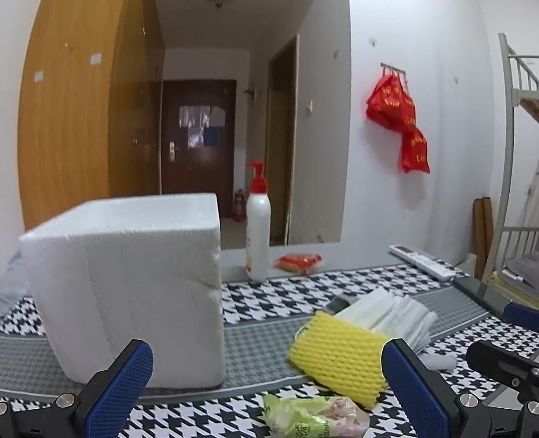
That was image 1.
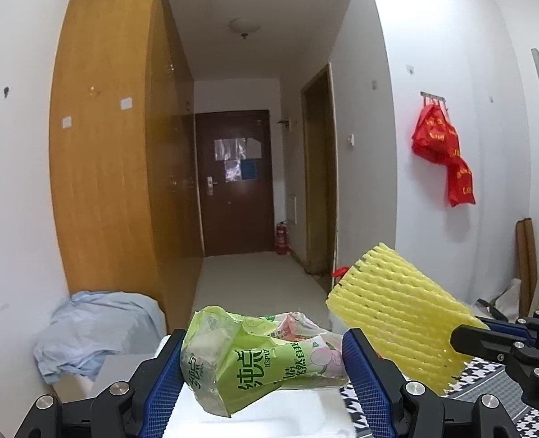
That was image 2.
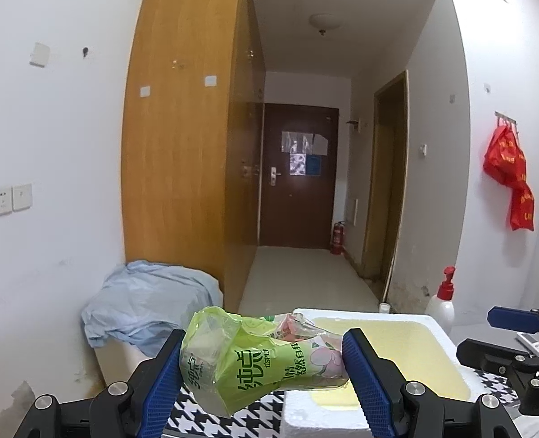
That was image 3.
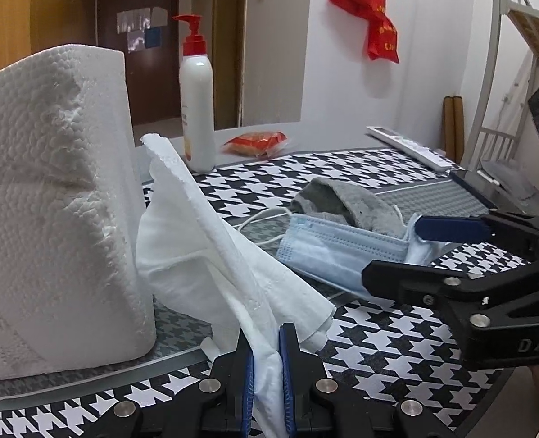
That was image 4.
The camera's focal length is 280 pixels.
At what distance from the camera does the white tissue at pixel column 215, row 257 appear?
4.2 inches

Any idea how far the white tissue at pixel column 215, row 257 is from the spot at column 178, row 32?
152.8 inches

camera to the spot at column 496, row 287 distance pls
2.9 inches

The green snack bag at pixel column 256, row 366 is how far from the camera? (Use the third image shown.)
3.3 inches

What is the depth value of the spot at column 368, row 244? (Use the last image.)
6.8 inches

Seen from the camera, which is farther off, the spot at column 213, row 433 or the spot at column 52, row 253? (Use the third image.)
The spot at column 52, row 253

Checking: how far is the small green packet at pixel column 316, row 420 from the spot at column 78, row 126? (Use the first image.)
60.7 inches

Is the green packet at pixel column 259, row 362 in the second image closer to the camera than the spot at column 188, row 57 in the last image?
Yes

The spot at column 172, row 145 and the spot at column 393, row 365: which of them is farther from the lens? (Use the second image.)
The spot at column 172, row 145

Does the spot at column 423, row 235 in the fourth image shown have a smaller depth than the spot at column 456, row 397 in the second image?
Yes

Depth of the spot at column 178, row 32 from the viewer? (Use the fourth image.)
113.0 inches

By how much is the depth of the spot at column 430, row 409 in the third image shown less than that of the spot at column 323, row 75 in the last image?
49.0 inches

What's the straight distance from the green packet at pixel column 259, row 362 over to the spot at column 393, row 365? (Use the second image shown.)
1.9 inches

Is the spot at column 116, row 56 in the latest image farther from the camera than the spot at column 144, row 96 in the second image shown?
No

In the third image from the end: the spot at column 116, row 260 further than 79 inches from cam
No

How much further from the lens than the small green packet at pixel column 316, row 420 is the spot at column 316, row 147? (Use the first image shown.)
66.1 inches

